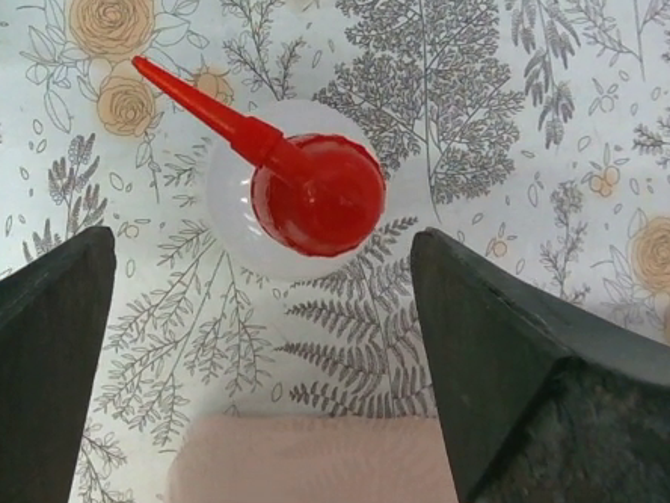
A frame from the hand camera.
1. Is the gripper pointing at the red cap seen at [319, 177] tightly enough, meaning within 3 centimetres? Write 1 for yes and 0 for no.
1
